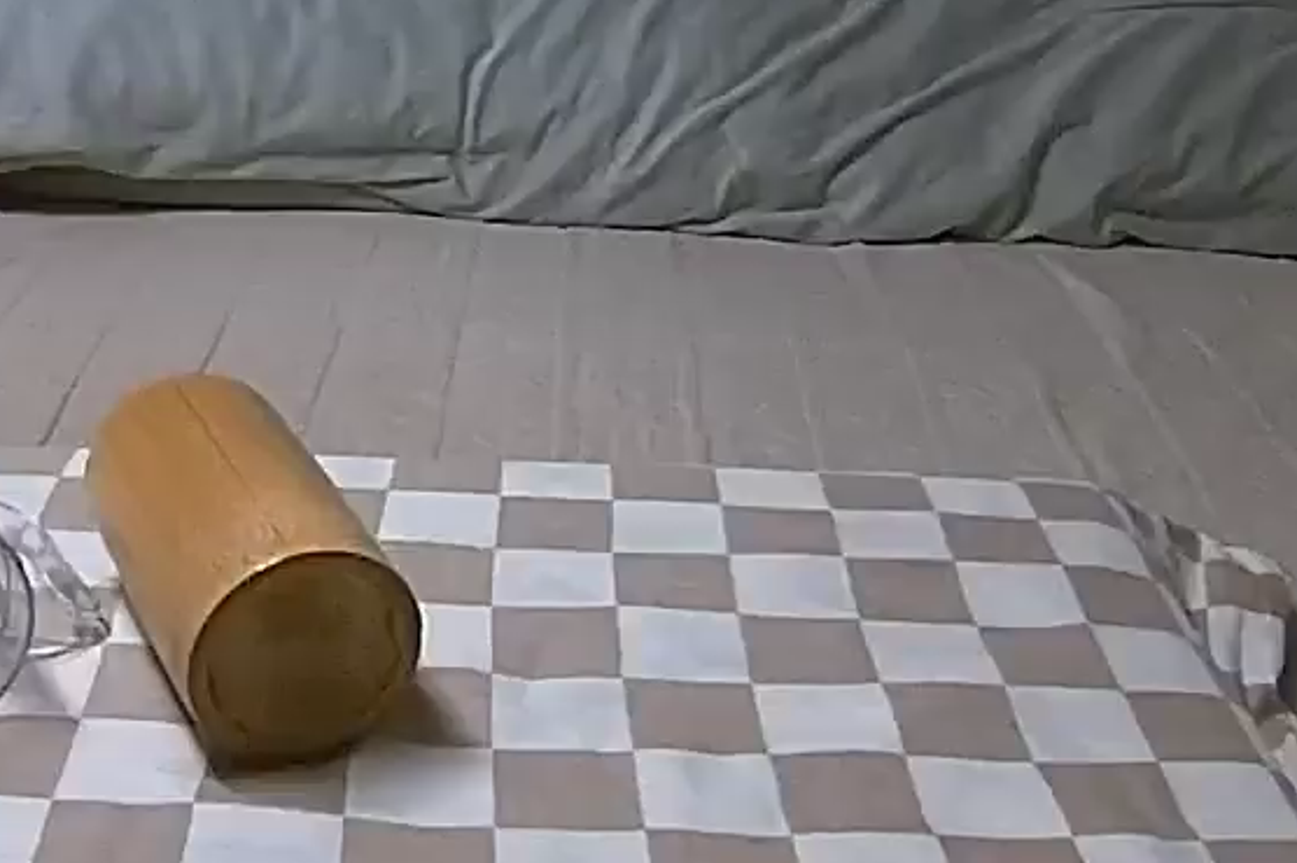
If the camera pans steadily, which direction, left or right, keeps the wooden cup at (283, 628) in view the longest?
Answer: left
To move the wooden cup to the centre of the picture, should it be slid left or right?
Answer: right
